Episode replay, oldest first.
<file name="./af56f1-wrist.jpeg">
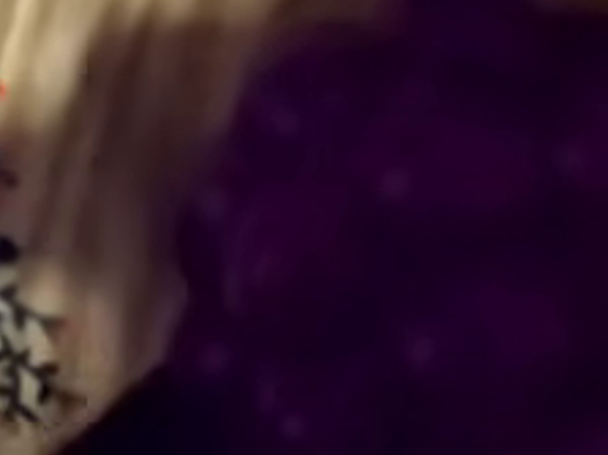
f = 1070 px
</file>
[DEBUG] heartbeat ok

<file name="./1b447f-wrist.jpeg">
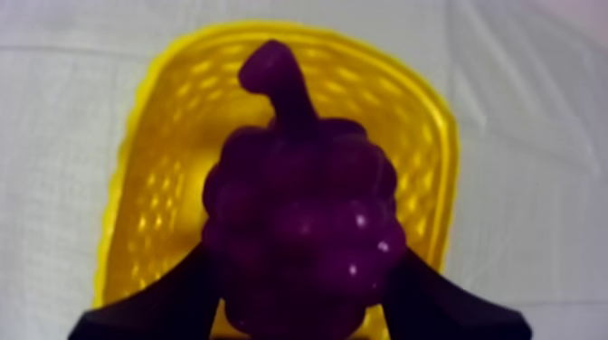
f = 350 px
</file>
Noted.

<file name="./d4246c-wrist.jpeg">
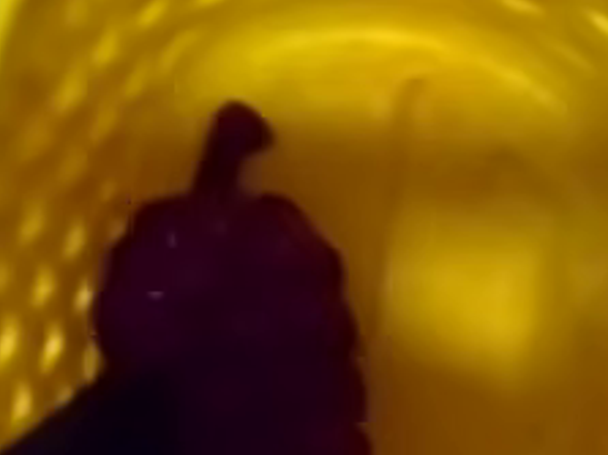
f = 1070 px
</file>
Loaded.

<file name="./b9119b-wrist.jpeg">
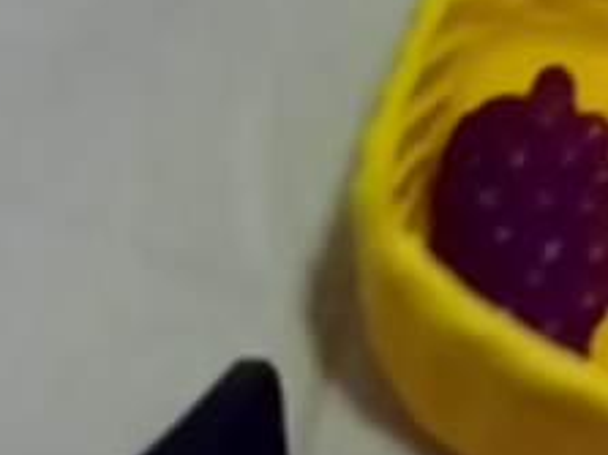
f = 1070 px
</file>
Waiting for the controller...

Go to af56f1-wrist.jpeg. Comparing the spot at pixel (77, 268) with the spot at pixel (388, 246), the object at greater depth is the spot at pixel (77, 268).
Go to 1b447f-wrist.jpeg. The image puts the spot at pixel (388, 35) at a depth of 301 mm.
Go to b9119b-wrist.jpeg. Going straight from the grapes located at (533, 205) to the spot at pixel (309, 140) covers 93 mm.
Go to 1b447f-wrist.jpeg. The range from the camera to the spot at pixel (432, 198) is 206 mm.
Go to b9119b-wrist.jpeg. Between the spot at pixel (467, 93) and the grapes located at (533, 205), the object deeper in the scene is the spot at pixel (467, 93).
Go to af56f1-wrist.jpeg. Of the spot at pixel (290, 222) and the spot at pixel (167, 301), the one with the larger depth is the spot at pixel (167, 301).
